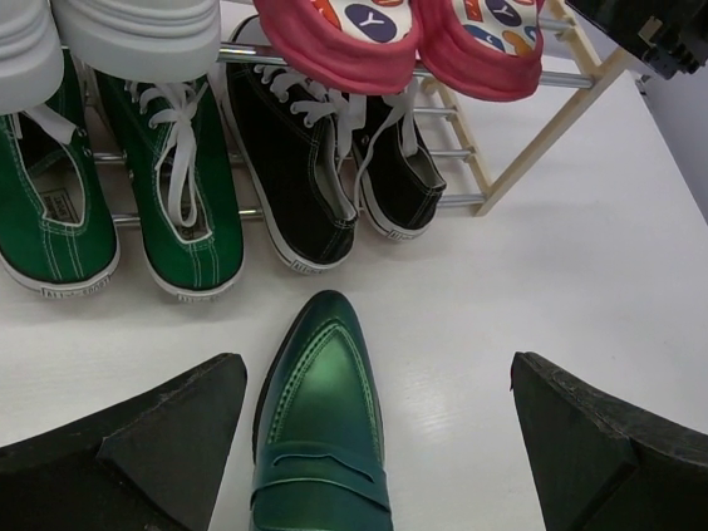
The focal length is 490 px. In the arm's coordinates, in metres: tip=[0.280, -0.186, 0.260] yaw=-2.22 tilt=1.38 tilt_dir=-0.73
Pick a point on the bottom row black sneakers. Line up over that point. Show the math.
Bottom row black sneakers: pixel (305, 165)
Where the gripper would land: (277, 462)
Gap right in the image: about -0.005 m (as if seen from straight overhead; perspective puts the point's pixel right of the landing spot)
Gap up in the image: about 0.213 m
Image right, in the arm's axes = (cos(yaw), sin(yaw)) = (cos(-2.22), sin(-2.22)) = (-0.605, -0.797)
Image up, in the arm's axes = (-sin(yaw), cos(yaw)) = (0.797, -0.605)
Move = gap right * image right + gap up * image up = -0.005 * (-0.605, -0.797) + 0.213 * (0.797, -0.605) = (0.173, -0.125) m
Target = tip + move = (0.280, -0.186) + (0.173, -0.125) = (0.453, -0.311) m
Length of the move = sqrt(0.173^2 + (-0.125)^2) = 0.213 m
Lined up to begin with (within 0.02 m)? 0.213 >= 0.02, so no
